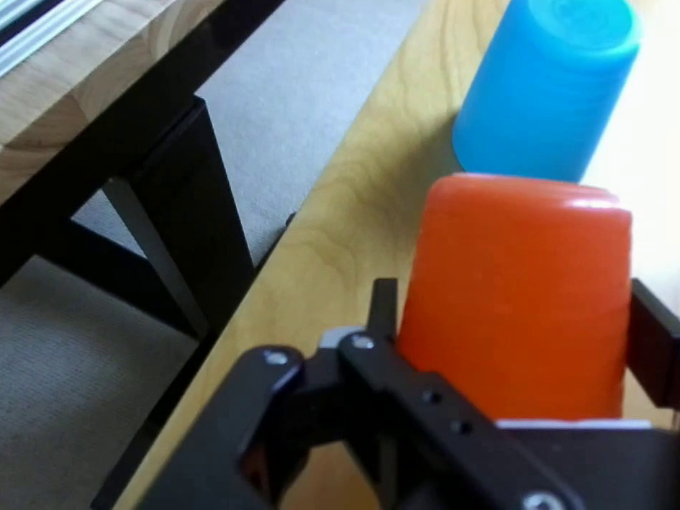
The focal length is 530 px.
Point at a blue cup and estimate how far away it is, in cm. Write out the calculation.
Position in the image: (546, 100)
Endpoints: (485, 56), (612, 113)
Apparent size = sqrt((612 - 485)**2 + (113 - 56)**2) = 139 px
Actual size ~ 6.1 cm
Depth = focal length * actual size / apparent size = 530 * 6.1 / 139 = 23.3 cm
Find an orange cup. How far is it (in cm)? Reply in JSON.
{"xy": [524, 272], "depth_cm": 13.4}
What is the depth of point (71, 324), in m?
0.97
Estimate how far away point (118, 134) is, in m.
0.37
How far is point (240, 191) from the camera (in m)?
1.15
